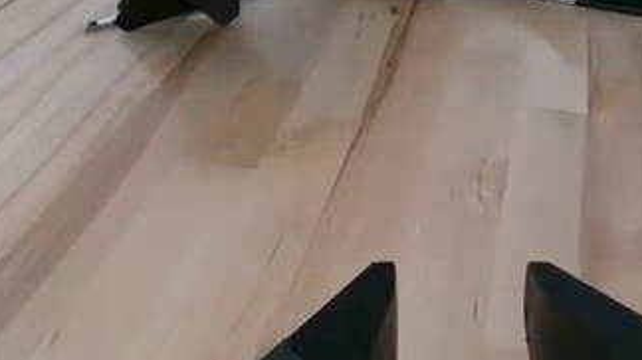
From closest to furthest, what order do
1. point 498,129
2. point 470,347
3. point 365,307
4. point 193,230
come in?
point 365,307
point 470,347
point 193,230
point 498,129

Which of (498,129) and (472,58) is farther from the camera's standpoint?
(472,58)

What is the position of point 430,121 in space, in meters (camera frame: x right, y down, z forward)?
(0.069, -0.036, 0.394)

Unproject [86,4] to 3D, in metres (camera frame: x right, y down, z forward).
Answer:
(-0.179, -0.136, 0.523)

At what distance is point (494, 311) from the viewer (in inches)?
11.26

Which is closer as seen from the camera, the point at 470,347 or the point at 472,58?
the point at 470,347

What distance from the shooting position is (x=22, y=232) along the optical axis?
0.34 meters

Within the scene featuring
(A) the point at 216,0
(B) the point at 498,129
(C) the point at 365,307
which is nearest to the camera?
(C) the point at 365,307

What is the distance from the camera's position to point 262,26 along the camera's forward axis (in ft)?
1.61

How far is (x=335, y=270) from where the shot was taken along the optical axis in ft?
1.02

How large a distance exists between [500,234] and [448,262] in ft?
0.11

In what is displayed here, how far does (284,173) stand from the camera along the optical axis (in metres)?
0.36

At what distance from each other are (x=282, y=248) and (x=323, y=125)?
102 millimetres

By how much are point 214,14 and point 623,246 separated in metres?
0.29

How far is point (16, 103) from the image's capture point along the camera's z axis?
0.42 meters

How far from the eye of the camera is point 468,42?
0.47 m

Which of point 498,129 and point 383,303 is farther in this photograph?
point 498,129

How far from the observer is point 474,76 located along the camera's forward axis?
16.96 inches

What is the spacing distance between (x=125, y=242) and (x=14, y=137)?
0.394 ft

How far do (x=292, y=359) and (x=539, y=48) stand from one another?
433 mm

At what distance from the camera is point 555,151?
0.37 metres

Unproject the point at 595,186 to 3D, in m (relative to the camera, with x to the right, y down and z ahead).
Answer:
(0.154, 0.004, 0.344)

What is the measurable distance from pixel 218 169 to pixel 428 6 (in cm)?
23.7
